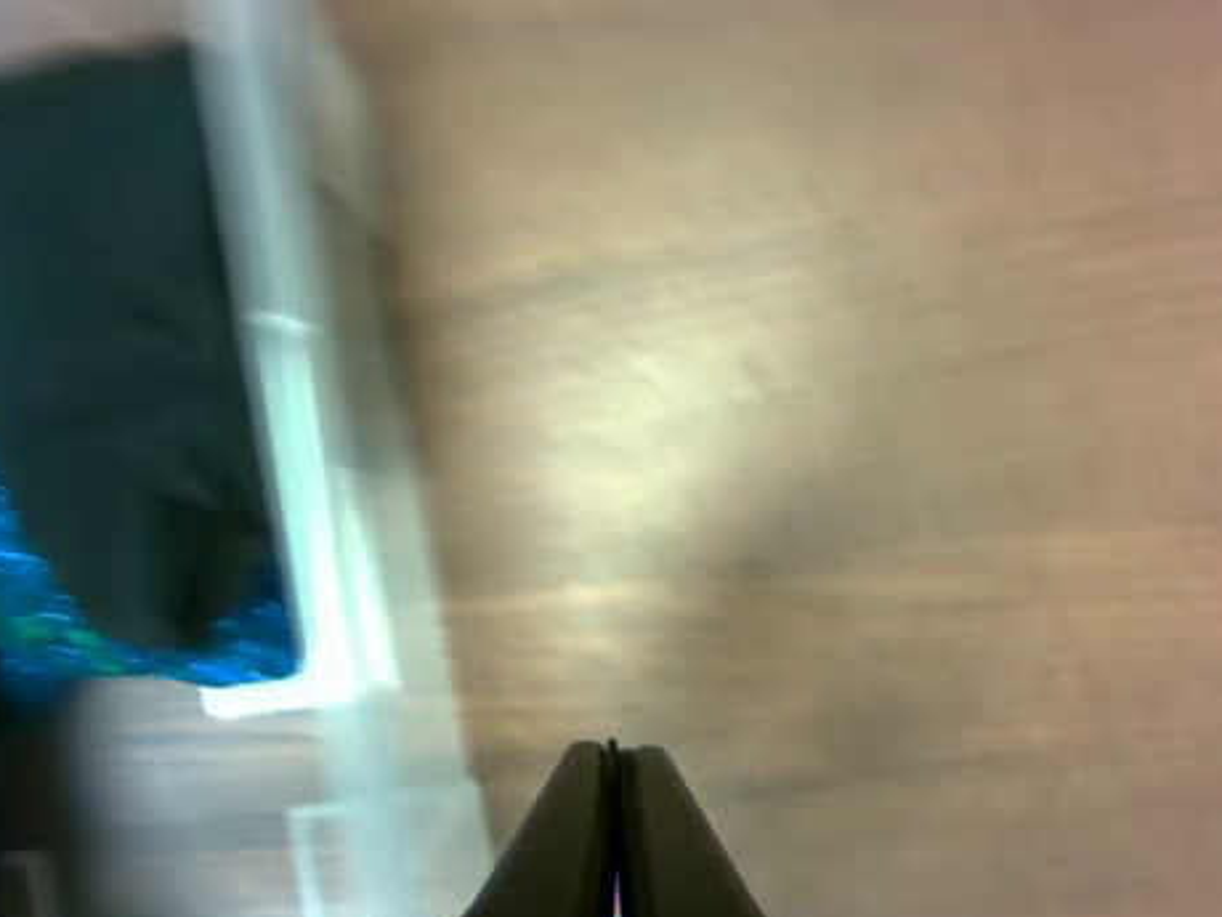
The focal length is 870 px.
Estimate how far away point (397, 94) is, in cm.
33.2
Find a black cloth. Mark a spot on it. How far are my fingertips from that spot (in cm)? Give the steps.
Where the fingertips would meet: pixel (611, 791), depth ~ 9.5 cm
Black cloth: pixel (57, 163), depth ~ 29.8 cm
Ahead = object depth - fingertip depth = 29.8 - 9.5 = 20.3 cm
Right of the fingertips ~ -19.4 cm
Down from the fingertips ~ -14.3 cm
Distance = sqrt(ahead**2 + right**2 + down**2) = sqrt(20.3**2 + (-19.4)**2 + (-14.3)**2) = 31.5 cm
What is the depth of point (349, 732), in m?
0.325
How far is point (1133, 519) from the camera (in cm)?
30.5
